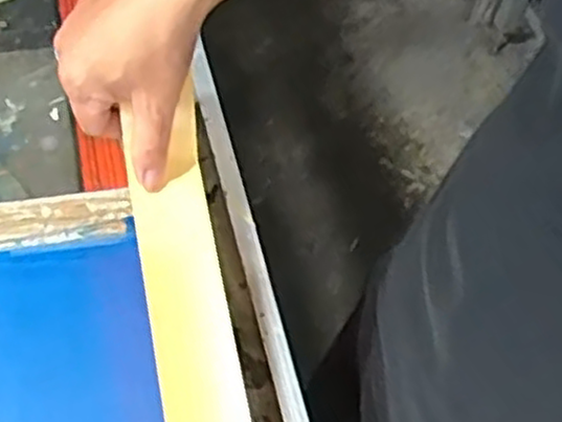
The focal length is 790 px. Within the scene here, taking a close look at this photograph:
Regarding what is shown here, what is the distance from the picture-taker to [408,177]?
1.753 metres

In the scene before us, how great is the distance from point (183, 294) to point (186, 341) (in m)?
0.033

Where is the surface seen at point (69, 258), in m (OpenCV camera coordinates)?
(-0.140, 0.031, 0.515)

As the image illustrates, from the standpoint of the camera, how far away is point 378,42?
1941 mm

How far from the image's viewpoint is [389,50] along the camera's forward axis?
1939mm

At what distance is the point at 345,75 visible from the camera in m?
1.878

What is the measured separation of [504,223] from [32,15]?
1.750 feet

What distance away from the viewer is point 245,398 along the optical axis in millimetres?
517

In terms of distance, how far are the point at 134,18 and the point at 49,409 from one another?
0.233m

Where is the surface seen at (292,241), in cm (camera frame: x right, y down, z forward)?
(2.0, 5.9, 157.6)

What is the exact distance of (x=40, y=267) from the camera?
508 millimetres

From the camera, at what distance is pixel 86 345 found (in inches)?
18.98

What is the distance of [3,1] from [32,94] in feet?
0.403

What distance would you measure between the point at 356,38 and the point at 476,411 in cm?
166.7

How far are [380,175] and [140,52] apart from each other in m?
1.323

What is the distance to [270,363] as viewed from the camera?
0.525m

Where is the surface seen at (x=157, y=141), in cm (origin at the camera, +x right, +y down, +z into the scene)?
(-7.9, -4.4, 49.7)

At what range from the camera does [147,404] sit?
46.1cm
